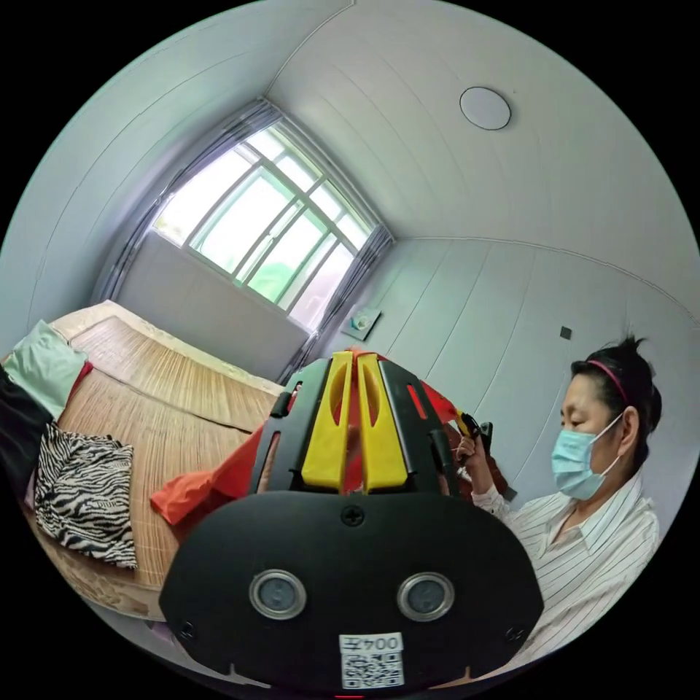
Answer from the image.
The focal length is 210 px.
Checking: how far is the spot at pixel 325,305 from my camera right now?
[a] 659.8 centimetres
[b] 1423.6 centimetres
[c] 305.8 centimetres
[c]
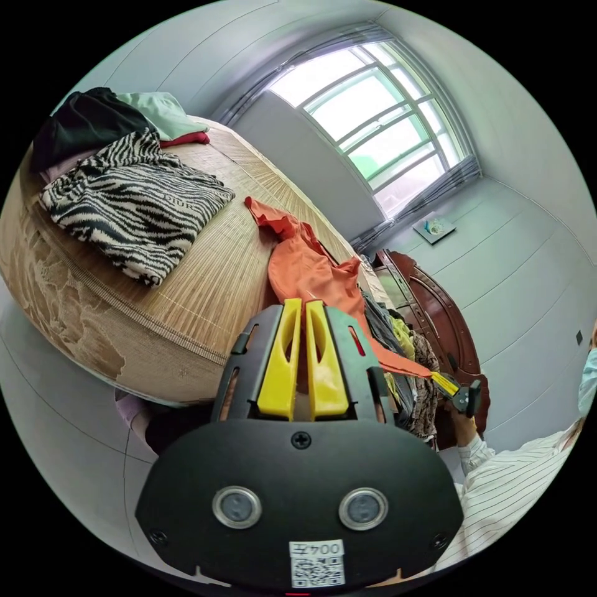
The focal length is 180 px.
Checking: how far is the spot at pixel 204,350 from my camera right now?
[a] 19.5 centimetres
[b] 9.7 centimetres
[a]
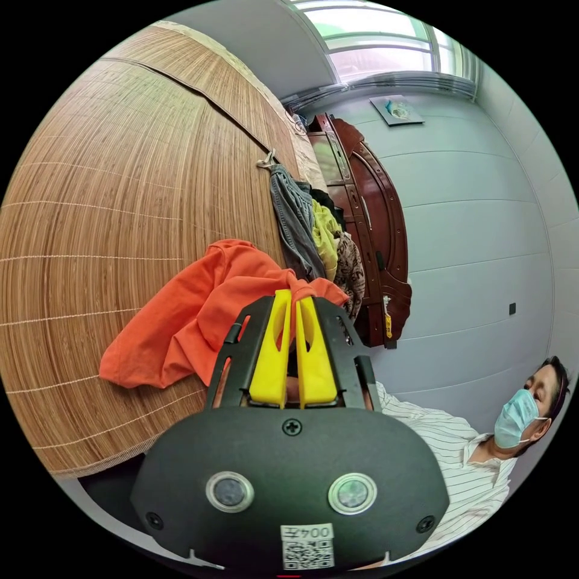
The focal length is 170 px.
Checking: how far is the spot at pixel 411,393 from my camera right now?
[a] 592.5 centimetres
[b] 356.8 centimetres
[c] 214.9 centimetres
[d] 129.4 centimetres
[d]
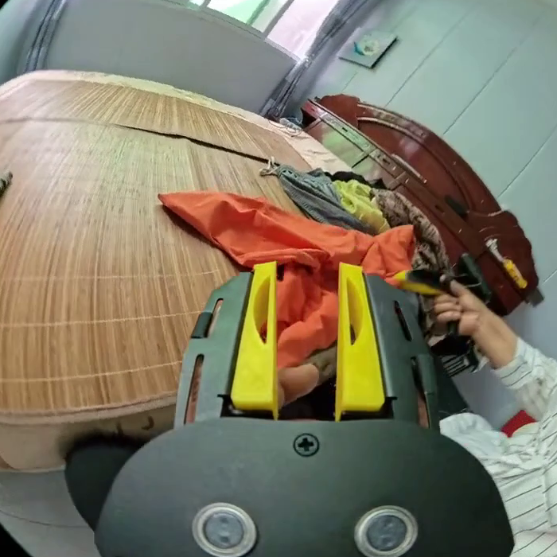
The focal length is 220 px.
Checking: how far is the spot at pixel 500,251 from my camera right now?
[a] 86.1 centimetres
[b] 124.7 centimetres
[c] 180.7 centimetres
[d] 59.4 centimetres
[a]
